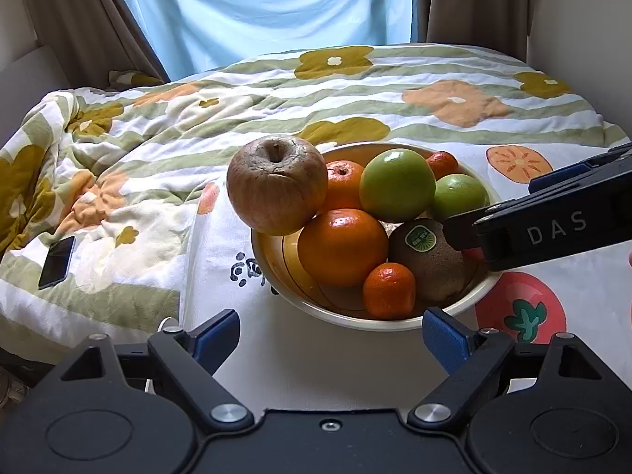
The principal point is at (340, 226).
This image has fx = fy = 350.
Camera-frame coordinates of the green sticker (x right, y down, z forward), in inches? 2.3, 0.1, 8.7
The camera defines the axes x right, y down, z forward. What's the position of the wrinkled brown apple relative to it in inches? -1.3, -1.2, 8.1
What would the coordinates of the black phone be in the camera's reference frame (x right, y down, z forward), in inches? -22.6, 2.2, 21.7
